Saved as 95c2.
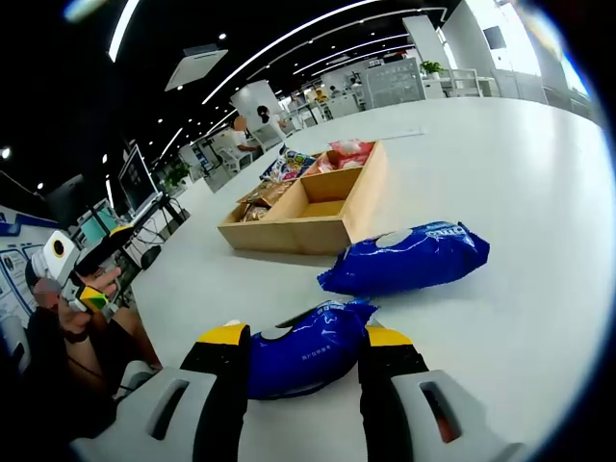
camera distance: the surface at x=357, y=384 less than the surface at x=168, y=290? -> Yes
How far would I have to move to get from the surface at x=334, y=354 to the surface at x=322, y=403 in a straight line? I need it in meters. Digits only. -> 0.053
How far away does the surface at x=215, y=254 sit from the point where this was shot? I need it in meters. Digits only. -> 0.325
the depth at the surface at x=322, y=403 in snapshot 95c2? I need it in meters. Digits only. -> 0.097
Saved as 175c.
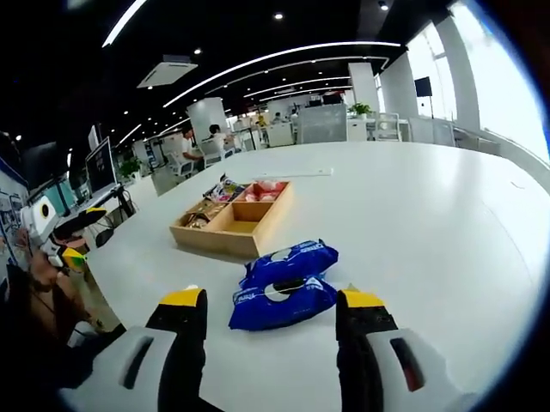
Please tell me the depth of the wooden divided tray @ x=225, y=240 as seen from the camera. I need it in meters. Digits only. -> 0.273
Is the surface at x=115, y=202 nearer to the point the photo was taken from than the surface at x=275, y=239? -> No
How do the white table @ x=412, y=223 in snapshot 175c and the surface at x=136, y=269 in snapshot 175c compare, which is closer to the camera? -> white table @ x=412, y=223 in snapshot 175c
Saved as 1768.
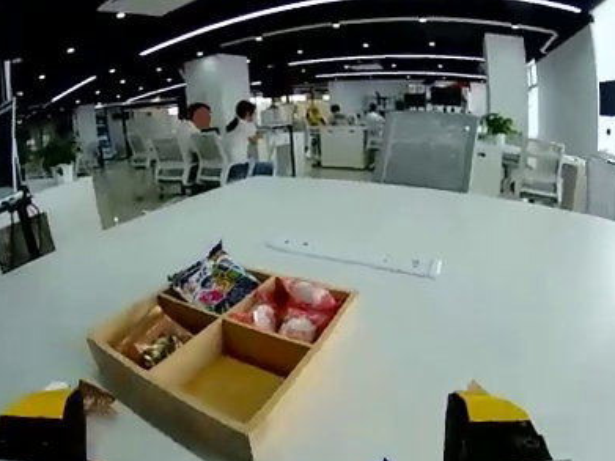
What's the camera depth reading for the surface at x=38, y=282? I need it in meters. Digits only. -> 0.455
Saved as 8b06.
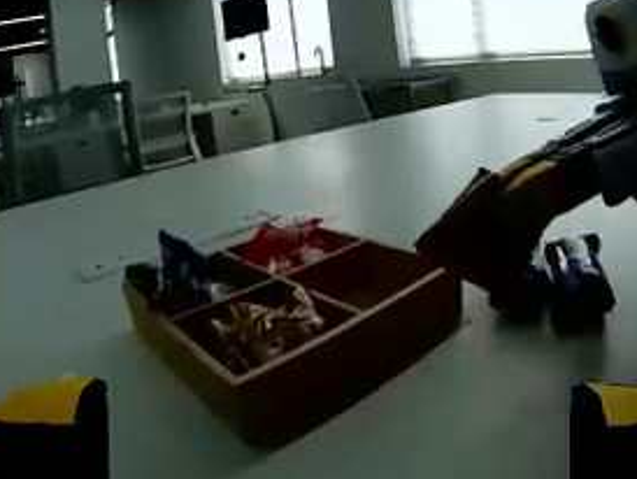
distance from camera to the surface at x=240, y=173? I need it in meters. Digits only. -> 1.035
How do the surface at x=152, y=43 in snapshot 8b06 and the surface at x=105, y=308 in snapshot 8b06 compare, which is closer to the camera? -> surface at x=105, y=308 in snapshot 8b06
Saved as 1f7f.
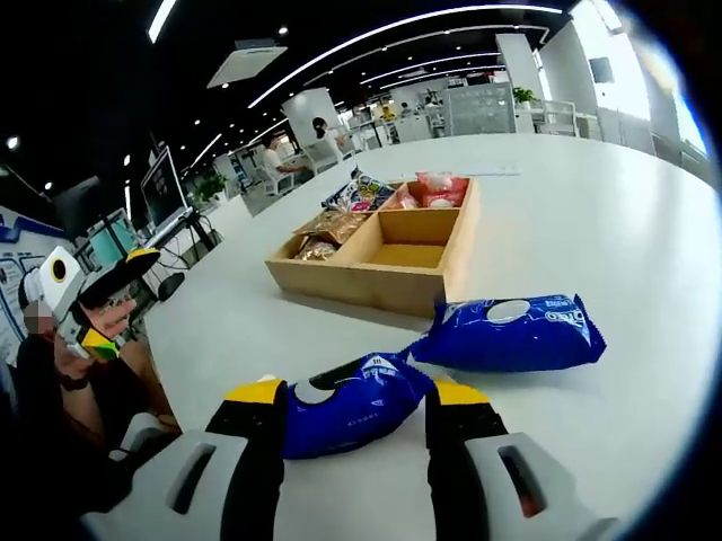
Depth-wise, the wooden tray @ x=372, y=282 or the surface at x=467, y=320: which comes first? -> surface at x=467, y=320
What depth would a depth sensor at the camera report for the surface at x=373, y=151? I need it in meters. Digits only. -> 0.983
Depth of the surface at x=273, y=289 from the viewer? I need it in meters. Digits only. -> 0.301
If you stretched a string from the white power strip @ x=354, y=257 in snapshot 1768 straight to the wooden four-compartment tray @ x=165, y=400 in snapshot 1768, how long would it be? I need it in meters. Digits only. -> 0.383
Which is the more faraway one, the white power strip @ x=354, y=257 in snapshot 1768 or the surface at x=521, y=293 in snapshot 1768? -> white power strip @ x=354, y=257 in snapshot 1768
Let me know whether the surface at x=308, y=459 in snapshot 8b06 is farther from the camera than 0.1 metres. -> Yes
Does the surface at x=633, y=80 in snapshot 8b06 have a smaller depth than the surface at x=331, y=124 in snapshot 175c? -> Yes
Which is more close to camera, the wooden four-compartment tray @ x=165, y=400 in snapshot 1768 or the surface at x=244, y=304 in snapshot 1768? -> wooden four-compartment tray @ x=165, y=400 in snapshot 1768
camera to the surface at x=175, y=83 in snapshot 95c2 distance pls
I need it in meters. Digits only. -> 2.174
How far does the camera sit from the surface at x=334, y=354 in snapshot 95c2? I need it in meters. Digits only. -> 0.084
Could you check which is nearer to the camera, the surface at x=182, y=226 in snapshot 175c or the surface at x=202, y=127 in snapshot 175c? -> surface at x=182, y=226 in snapshot 175c
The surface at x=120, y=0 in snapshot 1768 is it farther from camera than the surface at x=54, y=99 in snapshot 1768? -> No
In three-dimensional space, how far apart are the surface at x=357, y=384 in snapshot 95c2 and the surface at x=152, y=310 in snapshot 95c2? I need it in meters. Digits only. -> 0.369
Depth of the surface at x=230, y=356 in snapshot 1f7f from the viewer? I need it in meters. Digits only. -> 0.221
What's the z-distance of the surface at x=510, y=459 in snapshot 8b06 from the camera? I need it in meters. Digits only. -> 0.229
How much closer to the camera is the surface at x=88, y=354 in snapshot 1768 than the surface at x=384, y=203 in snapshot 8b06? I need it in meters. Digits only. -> 0.407
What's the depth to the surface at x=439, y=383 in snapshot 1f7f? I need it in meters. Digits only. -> 0.099
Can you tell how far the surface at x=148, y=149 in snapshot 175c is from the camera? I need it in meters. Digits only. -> 4.554
